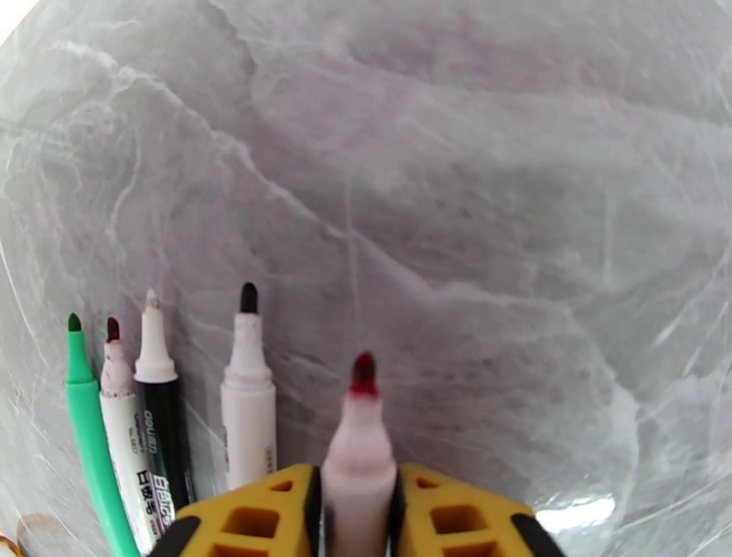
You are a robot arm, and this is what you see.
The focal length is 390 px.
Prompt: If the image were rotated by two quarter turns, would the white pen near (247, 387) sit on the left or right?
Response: right

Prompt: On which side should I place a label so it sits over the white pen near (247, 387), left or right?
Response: left

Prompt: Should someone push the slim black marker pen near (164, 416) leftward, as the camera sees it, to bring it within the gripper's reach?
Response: no

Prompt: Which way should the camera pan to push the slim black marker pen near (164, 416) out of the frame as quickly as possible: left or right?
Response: right

